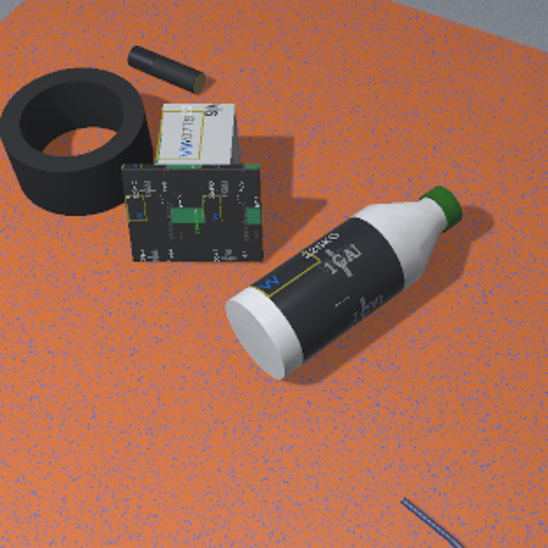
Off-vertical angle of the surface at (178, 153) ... 90°
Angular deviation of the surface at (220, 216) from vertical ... 23°
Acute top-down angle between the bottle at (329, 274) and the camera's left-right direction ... 39°
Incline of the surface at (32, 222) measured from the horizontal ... 0°
